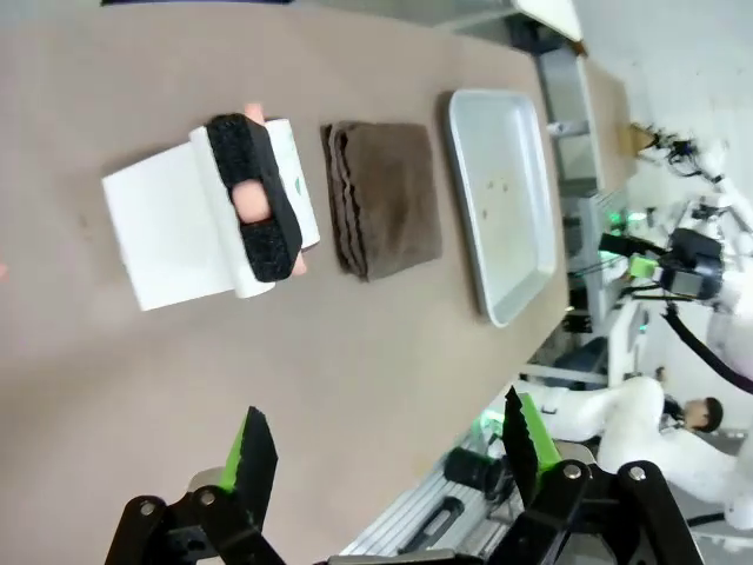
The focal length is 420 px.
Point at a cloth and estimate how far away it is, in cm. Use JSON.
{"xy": [382, 194], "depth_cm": 45.2}
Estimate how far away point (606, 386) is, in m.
2.103
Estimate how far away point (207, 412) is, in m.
0.325
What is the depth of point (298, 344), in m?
0.393
